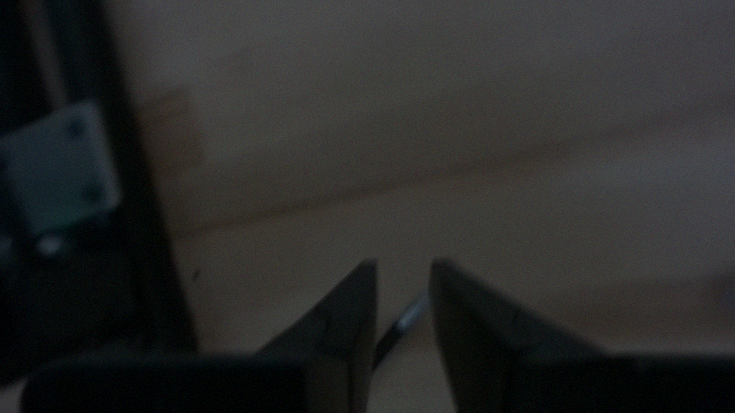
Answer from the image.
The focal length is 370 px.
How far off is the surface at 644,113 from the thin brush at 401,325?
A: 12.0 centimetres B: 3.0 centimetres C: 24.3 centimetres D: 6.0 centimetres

A: 12.0 centimetres

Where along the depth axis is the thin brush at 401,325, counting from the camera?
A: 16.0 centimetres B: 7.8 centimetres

A: 16.0 centimetres

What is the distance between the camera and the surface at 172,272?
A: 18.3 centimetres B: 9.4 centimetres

A: 18.3 centimetres

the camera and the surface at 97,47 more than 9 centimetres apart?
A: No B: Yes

B: Yes

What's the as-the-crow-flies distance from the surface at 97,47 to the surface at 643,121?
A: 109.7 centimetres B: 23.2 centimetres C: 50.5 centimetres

B: 23.2 centimetres

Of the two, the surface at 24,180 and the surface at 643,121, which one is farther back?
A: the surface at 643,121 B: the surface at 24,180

B: the surface at 24,180

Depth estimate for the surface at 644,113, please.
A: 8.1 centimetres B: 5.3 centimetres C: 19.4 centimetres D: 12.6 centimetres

D: 12.6 centimetres

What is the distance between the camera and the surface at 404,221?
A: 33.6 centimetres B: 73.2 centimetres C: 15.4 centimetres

C: 15.4 centimetres

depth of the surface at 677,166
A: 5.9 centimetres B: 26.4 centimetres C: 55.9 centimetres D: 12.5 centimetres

D: 12.5 centimetres

